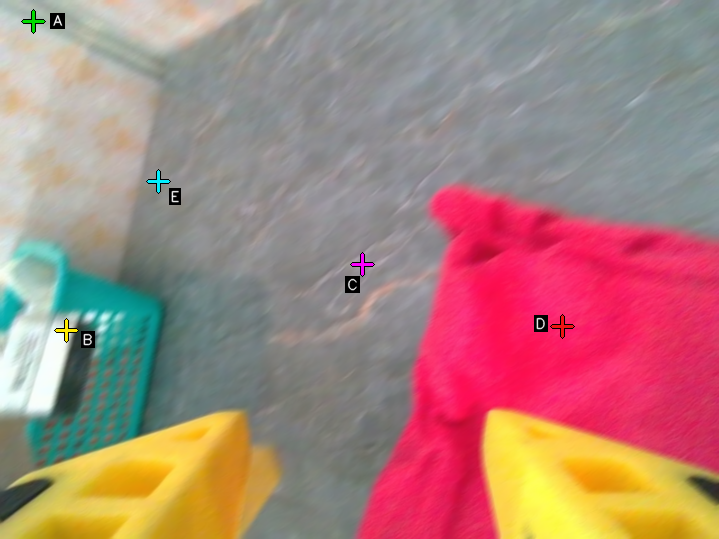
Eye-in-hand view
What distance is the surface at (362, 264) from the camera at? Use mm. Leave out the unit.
275
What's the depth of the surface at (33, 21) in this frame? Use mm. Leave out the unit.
534
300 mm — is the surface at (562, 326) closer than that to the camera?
yes
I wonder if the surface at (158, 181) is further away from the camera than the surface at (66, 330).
yes
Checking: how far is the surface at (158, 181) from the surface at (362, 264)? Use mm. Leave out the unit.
374
